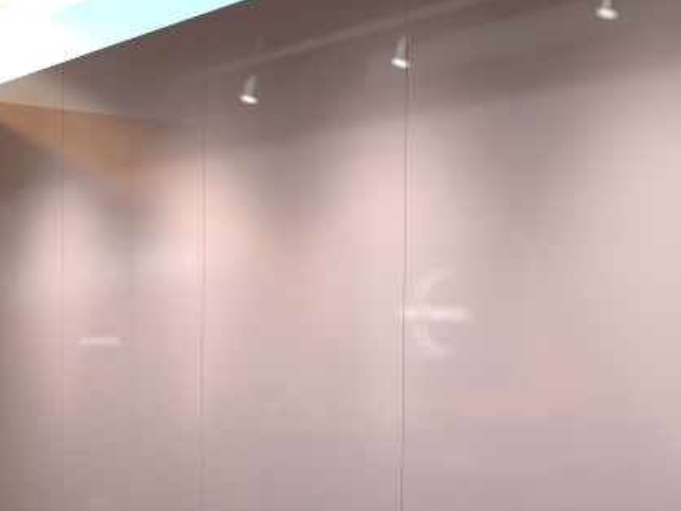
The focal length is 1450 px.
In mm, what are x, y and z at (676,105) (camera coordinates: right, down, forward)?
(1091, -483, 4747)

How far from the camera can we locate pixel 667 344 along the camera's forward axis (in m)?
4.72

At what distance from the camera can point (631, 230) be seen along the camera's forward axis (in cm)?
488

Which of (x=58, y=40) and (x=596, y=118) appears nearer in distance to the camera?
(x=596, y=118)

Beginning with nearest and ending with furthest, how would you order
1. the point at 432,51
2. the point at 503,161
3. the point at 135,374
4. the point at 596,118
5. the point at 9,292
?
the point at 596,118, the point at 503,161, the point at 432,51, the point at 135,374, the point at 9,292

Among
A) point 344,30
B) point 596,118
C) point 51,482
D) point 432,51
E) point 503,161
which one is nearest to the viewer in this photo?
point 596,118

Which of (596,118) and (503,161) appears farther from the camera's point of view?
(503,161)

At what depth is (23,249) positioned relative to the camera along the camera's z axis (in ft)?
28.8

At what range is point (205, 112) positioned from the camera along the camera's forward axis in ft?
23.4

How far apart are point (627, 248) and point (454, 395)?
3.35 feet

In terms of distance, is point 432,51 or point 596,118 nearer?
point 596,118

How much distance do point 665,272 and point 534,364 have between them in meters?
0.68

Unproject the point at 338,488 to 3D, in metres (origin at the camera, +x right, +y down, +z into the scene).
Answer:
(-0.01, 0.99, 6.13)

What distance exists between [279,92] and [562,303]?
205 cm

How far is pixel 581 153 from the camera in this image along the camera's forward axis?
200 inches

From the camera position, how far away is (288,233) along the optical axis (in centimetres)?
651

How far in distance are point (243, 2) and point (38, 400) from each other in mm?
2931

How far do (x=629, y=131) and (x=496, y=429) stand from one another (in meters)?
1.21

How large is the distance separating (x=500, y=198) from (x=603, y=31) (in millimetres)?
735

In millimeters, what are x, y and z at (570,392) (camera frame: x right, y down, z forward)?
(806, 480, 5062)

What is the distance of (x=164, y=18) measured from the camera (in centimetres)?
817

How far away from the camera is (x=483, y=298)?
17.9 feet

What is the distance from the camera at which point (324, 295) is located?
6.27 m
